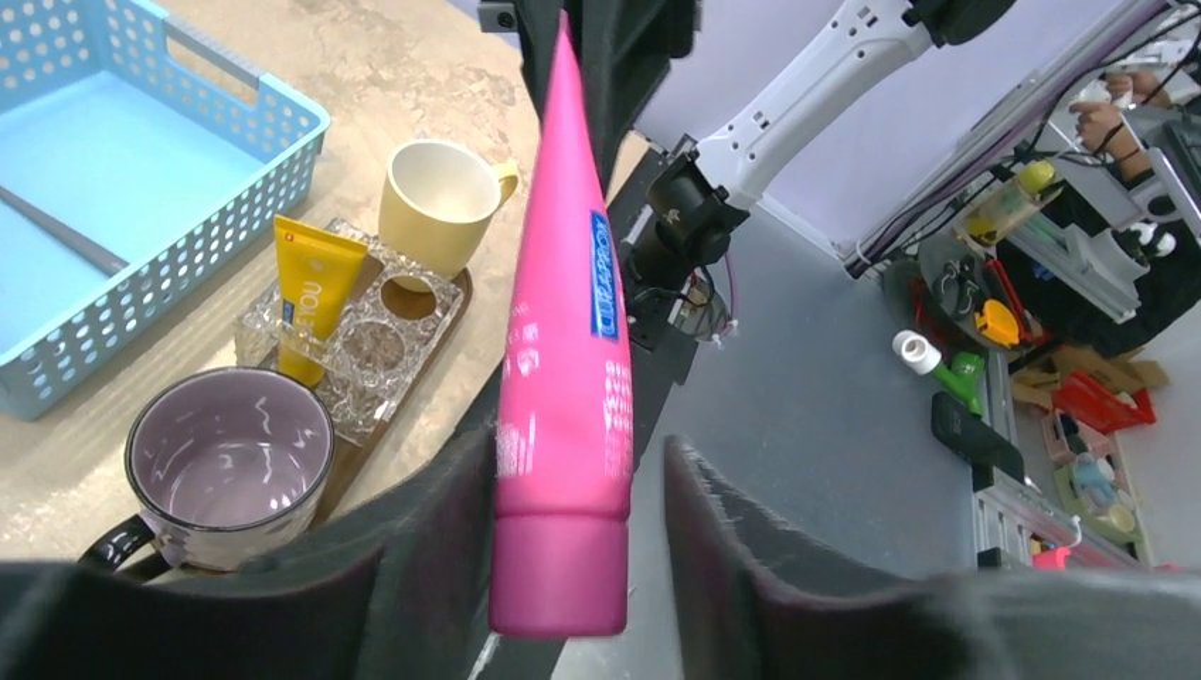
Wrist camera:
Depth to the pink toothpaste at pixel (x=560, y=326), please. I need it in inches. ~5.2in
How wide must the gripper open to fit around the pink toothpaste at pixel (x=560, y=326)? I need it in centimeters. ~2.7cm
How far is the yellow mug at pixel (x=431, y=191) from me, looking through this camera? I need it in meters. ~0.483m
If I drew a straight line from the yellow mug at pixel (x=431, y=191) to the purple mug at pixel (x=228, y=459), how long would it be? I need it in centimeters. ~24.0cm
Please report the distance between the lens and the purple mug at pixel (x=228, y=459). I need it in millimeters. ~364mm
